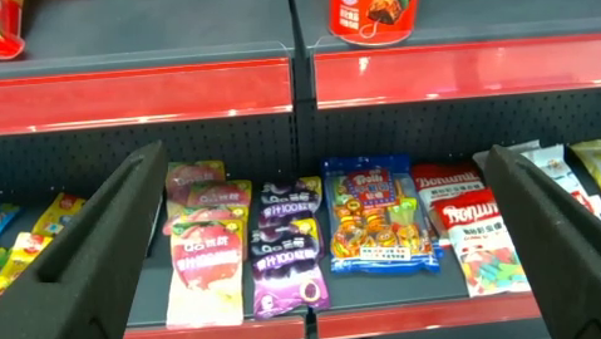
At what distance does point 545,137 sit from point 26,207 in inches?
39.45

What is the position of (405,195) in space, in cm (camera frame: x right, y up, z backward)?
(18.0, -4.5, -69.5)

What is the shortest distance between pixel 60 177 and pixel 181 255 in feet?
1.003

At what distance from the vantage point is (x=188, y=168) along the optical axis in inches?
29.63

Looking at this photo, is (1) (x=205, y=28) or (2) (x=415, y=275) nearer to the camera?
(1) (x=205, y=28)

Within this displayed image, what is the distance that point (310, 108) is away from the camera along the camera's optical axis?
0.692 metres

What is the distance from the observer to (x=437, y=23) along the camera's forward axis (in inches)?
12.19

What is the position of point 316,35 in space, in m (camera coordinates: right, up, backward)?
(0.013, 0.101, -0.311)

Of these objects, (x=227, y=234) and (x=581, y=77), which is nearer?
(x=581, y=77)

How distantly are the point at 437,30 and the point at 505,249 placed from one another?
44.2 cm

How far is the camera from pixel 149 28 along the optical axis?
13.46 inches

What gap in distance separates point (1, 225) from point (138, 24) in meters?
0.586

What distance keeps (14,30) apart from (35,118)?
0.277ft

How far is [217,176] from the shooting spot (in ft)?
2.498

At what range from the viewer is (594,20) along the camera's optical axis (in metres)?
0.298

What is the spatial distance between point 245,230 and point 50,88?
1.371ft

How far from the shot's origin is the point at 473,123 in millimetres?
755

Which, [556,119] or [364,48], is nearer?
[364,48]

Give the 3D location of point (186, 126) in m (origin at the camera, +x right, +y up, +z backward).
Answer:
(-0.194, 0.073, -0.693)

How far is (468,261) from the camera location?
24.32 inches

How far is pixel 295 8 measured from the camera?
1.202 feet
